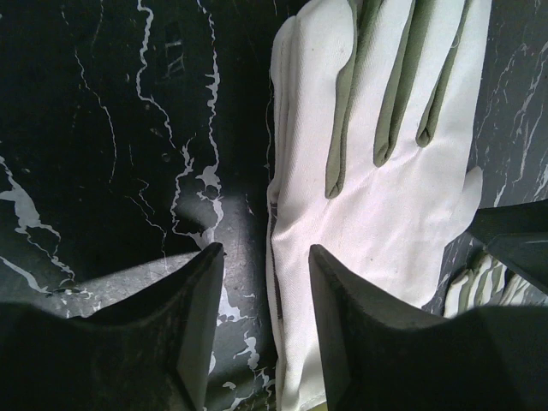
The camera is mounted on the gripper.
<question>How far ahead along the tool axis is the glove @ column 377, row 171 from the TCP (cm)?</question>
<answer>about 4.8 centimeters</answer>
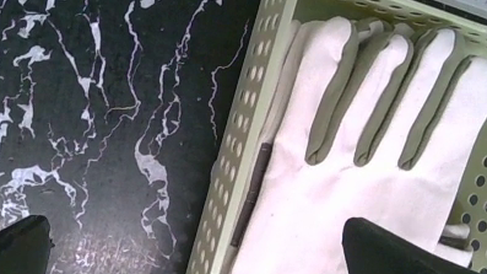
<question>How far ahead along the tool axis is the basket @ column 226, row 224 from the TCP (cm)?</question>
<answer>about 6.0 centimeters</answer>
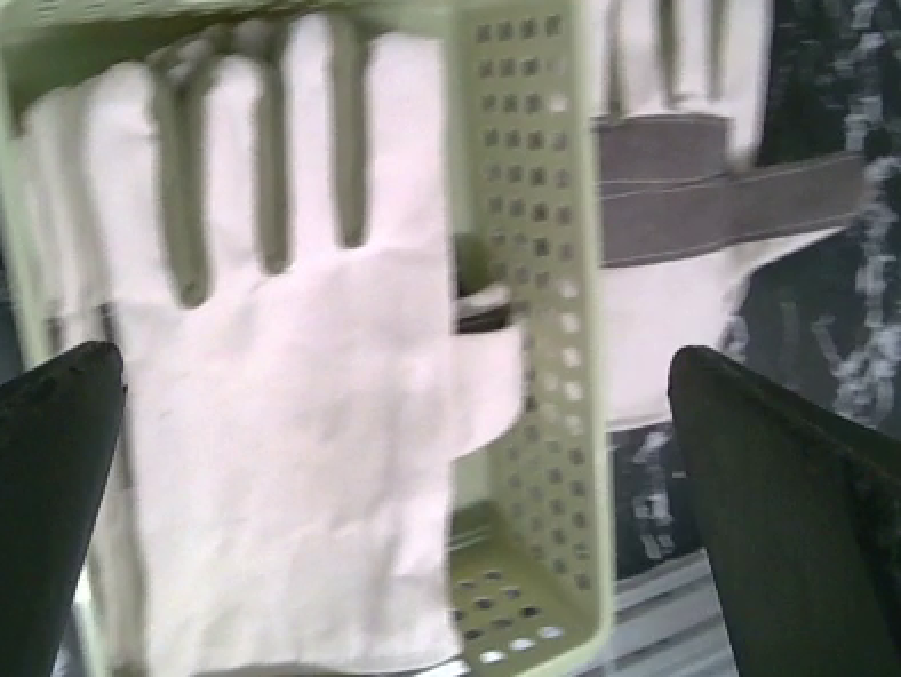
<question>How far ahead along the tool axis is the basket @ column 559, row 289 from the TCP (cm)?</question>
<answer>about 14.5 centimeters</answer>
